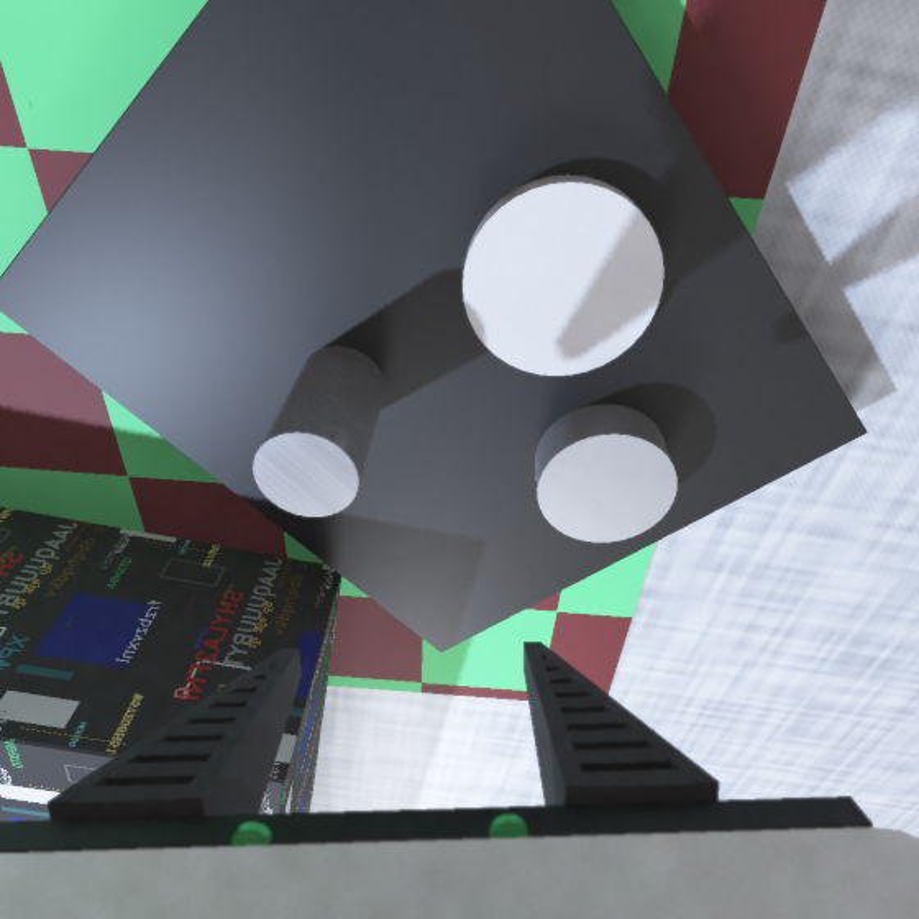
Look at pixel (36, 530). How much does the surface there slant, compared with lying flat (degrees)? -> 90
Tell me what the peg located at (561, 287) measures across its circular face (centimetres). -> 5.4
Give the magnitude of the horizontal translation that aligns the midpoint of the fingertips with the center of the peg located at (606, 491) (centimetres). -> 5.4
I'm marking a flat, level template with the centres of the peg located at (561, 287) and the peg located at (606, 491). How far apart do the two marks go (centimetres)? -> 6.5
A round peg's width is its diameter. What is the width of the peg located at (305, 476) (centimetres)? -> 2.7
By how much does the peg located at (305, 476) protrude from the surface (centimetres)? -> 4.8
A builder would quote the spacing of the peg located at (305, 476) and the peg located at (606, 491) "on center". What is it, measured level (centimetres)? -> 8.8
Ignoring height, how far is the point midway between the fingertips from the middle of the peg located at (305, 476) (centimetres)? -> 3.8
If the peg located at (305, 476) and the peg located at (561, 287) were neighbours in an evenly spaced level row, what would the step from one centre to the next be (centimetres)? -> 7.5
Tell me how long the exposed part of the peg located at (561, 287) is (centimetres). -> 0.8
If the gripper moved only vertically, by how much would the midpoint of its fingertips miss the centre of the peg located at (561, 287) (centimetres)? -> 6.8
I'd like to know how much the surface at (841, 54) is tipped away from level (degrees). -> 0
